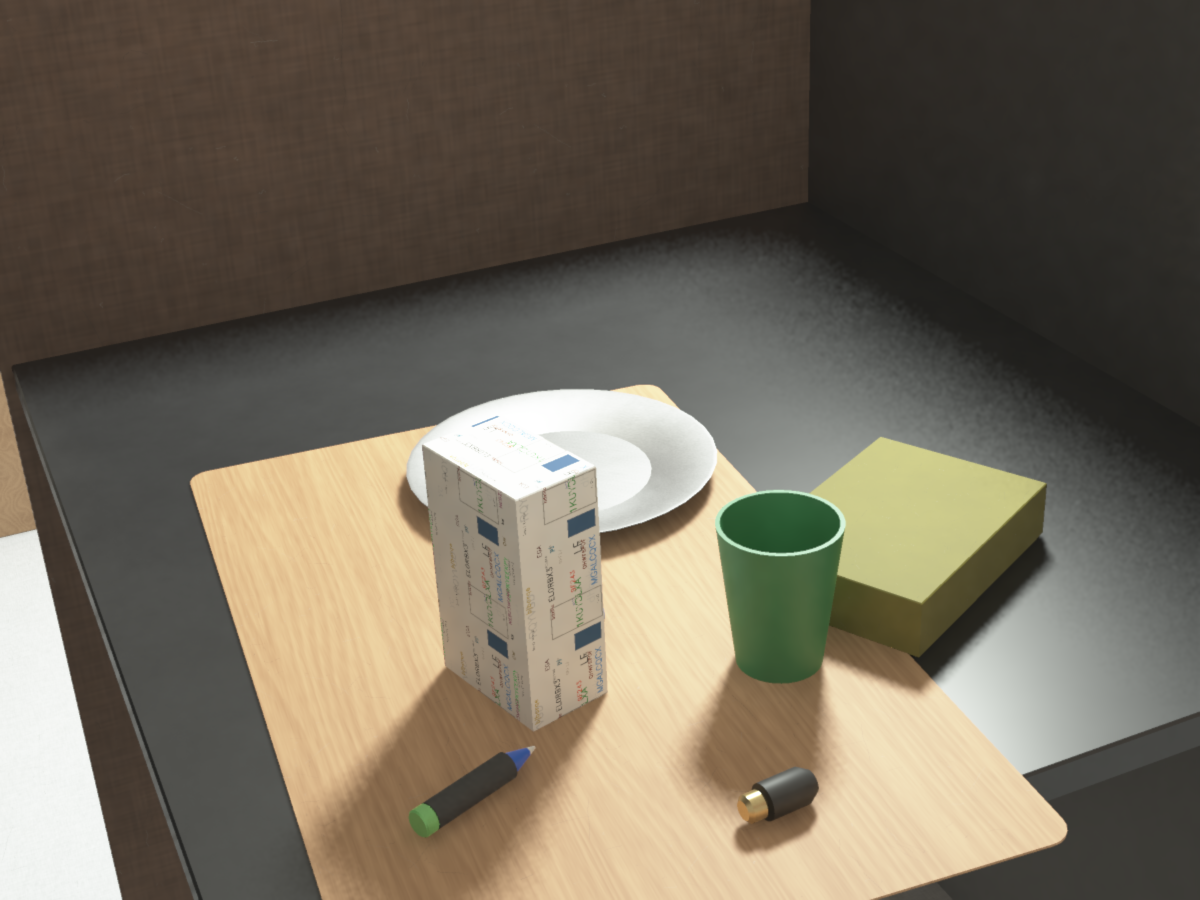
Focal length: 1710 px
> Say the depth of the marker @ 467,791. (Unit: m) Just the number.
1.009
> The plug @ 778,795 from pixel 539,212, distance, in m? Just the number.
0.935
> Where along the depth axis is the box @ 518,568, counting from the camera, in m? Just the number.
1.027
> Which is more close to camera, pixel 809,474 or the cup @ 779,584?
cup @ 779,584
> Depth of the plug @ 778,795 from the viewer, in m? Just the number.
0.986
